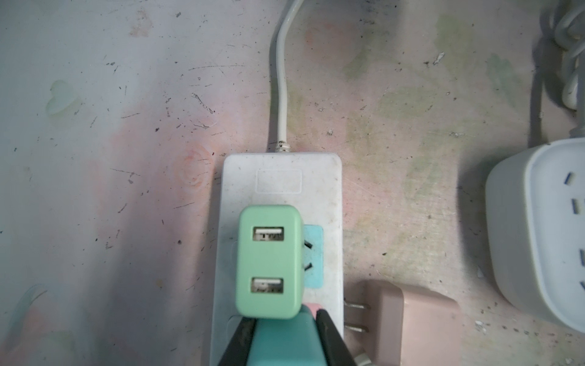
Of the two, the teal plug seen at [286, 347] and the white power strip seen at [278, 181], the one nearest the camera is the teal plug.
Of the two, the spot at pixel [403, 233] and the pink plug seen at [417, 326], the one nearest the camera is the pink plug seen at [417, 326].
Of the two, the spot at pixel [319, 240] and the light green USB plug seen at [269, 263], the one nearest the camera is the light green USB plug seen at [269, 263].
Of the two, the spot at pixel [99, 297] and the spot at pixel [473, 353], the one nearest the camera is the spot at pixel [473, 353].
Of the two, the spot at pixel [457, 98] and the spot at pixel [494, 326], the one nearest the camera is the spot at pixel [494, 326].
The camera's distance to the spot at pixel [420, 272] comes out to one hundred forty-two millimetres.
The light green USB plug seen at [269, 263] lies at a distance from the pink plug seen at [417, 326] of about one hundred millimetres.
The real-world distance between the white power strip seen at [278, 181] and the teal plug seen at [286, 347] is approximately eighty-four millimetres.
